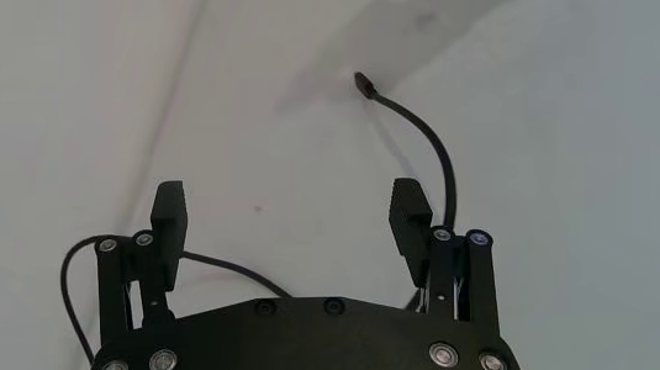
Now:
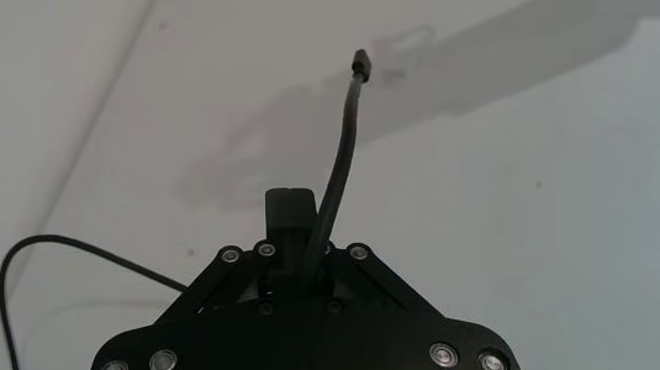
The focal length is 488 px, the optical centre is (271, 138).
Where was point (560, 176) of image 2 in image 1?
[591, 75]
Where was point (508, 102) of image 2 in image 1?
[535, 20]
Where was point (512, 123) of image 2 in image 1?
[540, 38]
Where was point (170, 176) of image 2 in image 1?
[231, 148]
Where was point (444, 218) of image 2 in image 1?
[481, 133]
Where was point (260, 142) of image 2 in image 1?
[307, 103]
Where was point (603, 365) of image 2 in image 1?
[646, 231]
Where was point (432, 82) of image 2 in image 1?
[459, 18]
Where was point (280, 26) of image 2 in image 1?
[314, 1]
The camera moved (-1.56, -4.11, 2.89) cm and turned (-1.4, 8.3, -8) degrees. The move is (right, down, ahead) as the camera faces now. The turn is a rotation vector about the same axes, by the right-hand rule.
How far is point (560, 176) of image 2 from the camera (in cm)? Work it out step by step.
Same point in image 1: (591, 75)
Lens distortion: small
Without the rotation = (591, 75) rotated by (1.4, -8.3, 8) degrees = (505, 105)
Disparity in y = 105 - 176 = -71 px
Pixels from centre = 105 - 138 = -33 px
Depth = (focal length × move down - pixels from centre × move ahead) / disparity = (488 × (-4.11) - (-33) × 2.89) / (-71) = (-2005.68 - (-95.37)) / (-71) = -1910.31 / (-71) = 26.9 cm
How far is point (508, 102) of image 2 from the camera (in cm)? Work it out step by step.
Same point in image 1: (535, 20)
Lens distortion: small
Without the rotation = (535, 20) rotated by (1.4, -8.3, 8) degrees = (464, 46)
Disparity in y = 46 - 102 = -56 px
Pixels from centre = 46 - 138 = -92 px
Depth = (focal length × move down - pixels from centre × move ahead) / disparity = (488 × (-4.11) - (-92) × 2.89) / (-56) = (-2005.68 - (-265.88)) / (-56) = -1739.8 / (-56) = 31.1 cm
